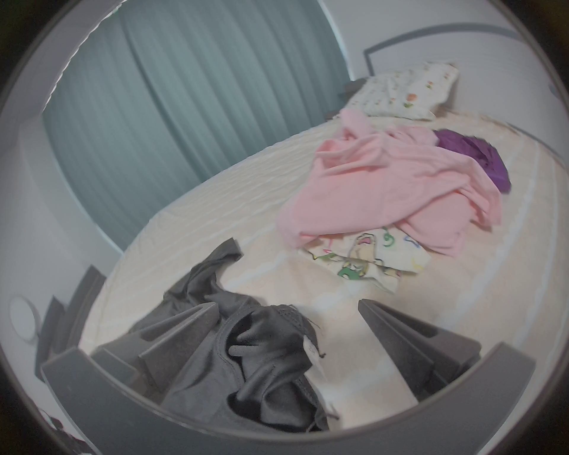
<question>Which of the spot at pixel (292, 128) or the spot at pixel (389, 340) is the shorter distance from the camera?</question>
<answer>spot at pixel (389, 340)</answer>
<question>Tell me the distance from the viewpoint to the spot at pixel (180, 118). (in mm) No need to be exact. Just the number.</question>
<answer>950</answer>
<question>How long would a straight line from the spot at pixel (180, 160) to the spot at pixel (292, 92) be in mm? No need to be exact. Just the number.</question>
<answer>1133</answer>
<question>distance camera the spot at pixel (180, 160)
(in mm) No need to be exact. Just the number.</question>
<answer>1156</answer>
